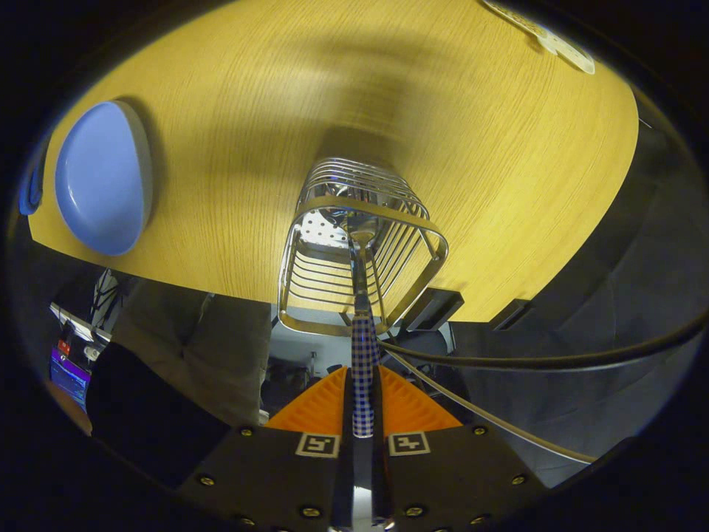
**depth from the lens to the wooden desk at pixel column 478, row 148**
approx. 0.16 meters

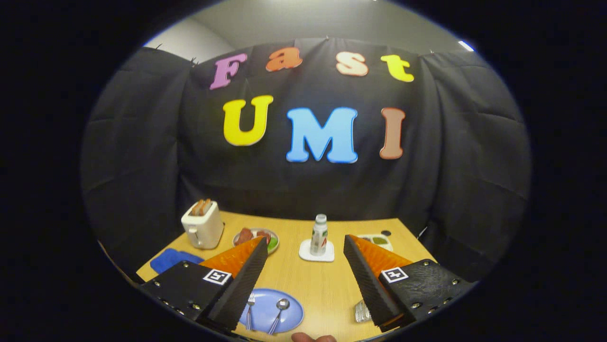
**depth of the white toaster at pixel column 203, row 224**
approx. 0.47 meters

